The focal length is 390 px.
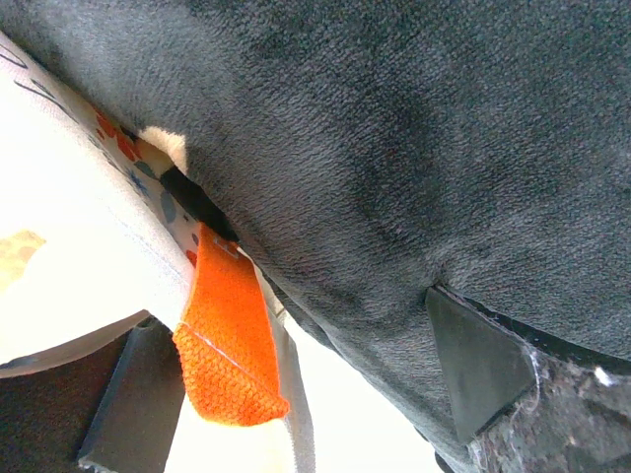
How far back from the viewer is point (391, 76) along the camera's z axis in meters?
0.101

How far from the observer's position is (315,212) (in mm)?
136

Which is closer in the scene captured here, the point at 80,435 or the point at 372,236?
the point at 80,435

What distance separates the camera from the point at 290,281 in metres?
0.180

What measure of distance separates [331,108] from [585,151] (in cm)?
6.8

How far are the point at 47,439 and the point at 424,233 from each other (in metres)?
0.106

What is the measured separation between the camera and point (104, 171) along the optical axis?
113 mm

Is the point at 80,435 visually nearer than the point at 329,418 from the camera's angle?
Yes

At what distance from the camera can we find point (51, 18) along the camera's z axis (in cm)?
13.5

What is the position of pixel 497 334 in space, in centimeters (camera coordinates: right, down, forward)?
(4.1, 2.2, 8.8)

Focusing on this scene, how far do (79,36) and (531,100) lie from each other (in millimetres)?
148

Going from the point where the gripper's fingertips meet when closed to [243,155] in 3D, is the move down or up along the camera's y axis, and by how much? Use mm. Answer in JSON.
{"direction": "up", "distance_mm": 49}

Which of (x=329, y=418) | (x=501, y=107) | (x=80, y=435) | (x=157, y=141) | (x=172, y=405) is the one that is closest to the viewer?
(x=80, y=435)

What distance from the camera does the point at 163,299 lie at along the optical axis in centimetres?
11.3

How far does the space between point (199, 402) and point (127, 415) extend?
19 mm

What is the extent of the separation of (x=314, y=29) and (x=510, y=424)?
0.104 m

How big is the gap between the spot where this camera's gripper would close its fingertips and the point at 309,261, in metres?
0.014

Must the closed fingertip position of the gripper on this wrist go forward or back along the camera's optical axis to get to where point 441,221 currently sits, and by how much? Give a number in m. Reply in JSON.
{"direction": "back", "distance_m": 0.031}

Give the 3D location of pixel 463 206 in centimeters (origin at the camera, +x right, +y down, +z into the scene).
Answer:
(4.3, -1.0, 11.3)

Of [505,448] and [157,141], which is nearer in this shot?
[505,448]

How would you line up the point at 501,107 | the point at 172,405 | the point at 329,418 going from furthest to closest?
the point at 329,418 > the point at 172,405 > the point at 501,107

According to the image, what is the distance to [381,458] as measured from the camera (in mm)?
407

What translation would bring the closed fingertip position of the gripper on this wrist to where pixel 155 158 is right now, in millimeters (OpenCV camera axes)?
(-79, -59, 39)

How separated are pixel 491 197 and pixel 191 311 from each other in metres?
0.093

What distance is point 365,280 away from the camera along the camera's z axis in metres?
0.147

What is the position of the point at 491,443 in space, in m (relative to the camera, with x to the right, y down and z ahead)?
(0.040, 0.047, 0.088)

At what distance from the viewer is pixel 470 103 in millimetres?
100
